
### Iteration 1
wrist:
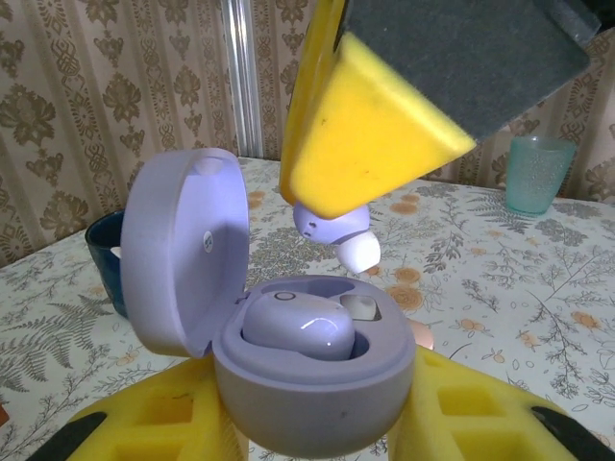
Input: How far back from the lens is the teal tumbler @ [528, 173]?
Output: Depth: 503 millimetres.
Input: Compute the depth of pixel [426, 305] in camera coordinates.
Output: The depth is 363 millimetres.

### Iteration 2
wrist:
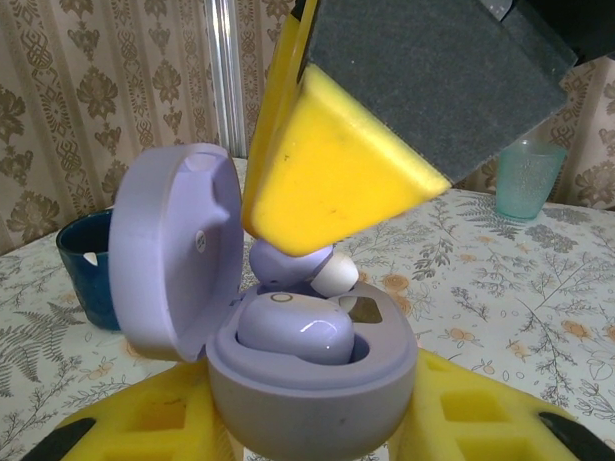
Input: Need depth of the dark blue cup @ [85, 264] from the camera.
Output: About 306 millimetres.
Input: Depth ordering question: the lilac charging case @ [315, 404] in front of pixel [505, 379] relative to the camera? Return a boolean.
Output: true
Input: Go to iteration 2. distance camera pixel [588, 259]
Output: 447 millimetres or so.

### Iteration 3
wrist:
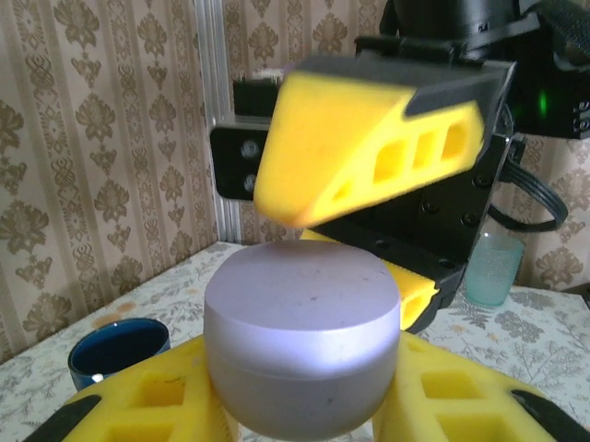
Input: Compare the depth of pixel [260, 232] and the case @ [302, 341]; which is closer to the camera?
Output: The nearer one is the case @ [302, 341].
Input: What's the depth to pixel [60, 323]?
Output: Pixel [60, 323] sits about 533 millimetres away.
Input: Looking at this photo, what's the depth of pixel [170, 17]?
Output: Maybe 667 millimetres.
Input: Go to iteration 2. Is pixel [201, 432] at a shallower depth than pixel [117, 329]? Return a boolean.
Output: true

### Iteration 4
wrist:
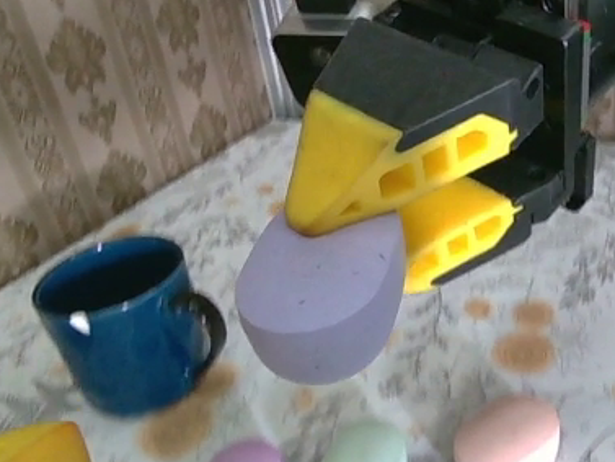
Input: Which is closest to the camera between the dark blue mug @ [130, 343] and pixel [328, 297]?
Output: I'd say pixel [328, 297].
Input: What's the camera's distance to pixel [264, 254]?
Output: 173 millimetres or so.
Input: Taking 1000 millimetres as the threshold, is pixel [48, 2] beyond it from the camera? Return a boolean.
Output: false
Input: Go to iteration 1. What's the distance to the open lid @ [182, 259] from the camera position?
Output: 75 millimetres from the camera.

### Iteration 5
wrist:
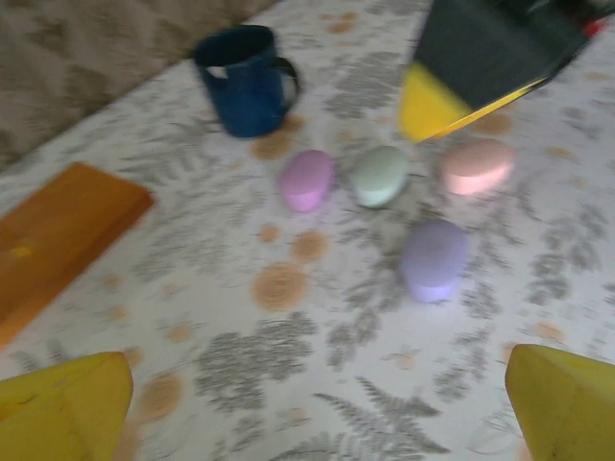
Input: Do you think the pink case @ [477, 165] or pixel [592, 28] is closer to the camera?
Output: Pixel [592, 28] is nearer the lens.
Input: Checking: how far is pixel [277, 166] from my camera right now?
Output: Roughly 370 millimetres.
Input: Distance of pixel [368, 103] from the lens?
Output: It's about 418 millimetres away.
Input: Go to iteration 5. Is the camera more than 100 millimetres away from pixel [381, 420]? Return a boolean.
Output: true
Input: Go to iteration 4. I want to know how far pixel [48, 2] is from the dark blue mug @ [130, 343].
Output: Somewhere around 384 millimetres.
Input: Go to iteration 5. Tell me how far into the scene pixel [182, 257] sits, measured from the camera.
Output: I'd estimate 313 millimetres.
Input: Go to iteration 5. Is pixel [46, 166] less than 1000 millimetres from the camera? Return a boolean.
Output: true
